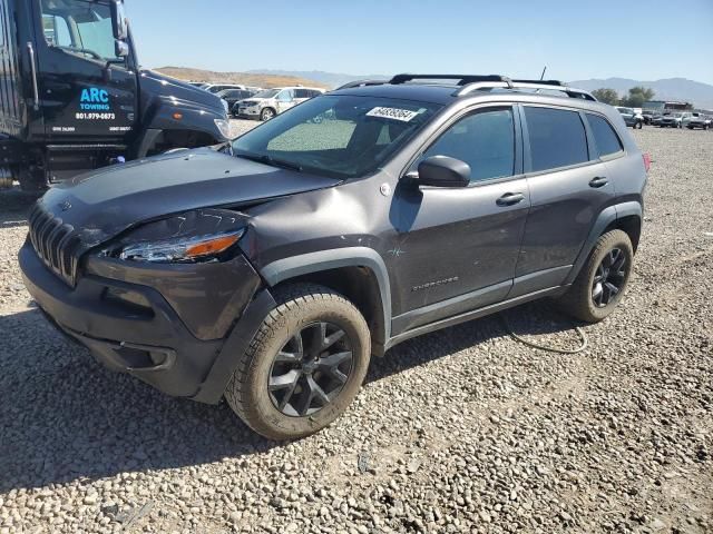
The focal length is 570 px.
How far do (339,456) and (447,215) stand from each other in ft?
4.80

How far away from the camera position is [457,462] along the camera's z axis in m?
2.93

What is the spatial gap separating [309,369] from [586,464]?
5.05 feet

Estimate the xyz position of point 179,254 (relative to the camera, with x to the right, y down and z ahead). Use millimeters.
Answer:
(-781, -57, 2535)

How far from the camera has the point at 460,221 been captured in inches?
133

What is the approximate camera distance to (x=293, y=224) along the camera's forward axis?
2.73m

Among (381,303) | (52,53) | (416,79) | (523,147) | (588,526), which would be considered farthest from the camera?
(52,53)

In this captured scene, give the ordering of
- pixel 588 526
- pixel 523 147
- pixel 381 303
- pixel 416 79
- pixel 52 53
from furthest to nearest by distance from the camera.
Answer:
pixel 52 53 > pixel 416 79 > pixel 523 147 > pixel 381 303 > pixel 588 526

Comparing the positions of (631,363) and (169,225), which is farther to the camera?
(631,363)

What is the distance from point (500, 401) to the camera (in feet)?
11.6

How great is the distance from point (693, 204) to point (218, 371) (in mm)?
10916

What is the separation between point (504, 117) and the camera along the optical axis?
3.79 metres

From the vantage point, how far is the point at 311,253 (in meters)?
2.76

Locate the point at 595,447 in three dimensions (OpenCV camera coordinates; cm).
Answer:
(132, 100, 316)

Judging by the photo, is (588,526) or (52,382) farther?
(52,382)

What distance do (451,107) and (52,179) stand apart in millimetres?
5494

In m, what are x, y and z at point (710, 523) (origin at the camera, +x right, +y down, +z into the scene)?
(1.65, 1.20, 2.68)

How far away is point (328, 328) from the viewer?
2.95m

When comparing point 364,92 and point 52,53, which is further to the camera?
point 52,53

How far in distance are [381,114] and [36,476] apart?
273 cm

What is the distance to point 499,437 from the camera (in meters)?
3.16

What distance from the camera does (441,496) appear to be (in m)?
2.68

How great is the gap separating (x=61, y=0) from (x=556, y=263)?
20.2 feet
